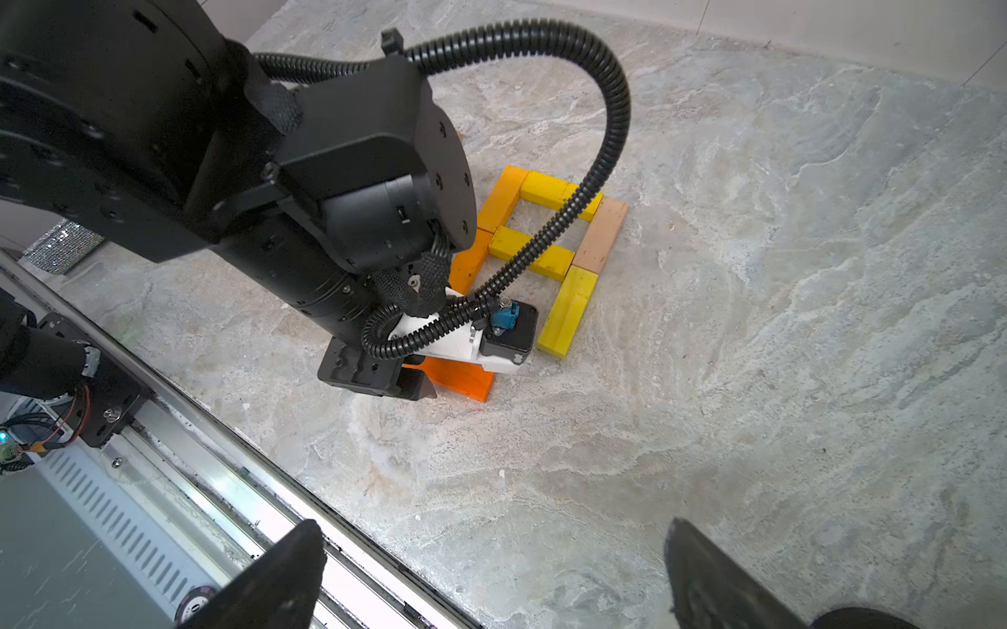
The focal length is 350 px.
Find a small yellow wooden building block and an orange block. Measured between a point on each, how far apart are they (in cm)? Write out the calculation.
Small yellow wooden building block: pixel (505, 195), depth ≈ 40.7 cm
Orange block: pixel (467, 378), depth ≈ 33.9 cm
Offset in the image plane ≈ 19.4 cm
Depth offset = 40.7 − 33.9 = 6.8 cm
Total distance = √(offset in the image plane² + depth offset²) = √(19.4² + 6.8²) = 20.6 cm
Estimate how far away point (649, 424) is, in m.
0.314
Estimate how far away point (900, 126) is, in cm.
39.8
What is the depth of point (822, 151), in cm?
39.9
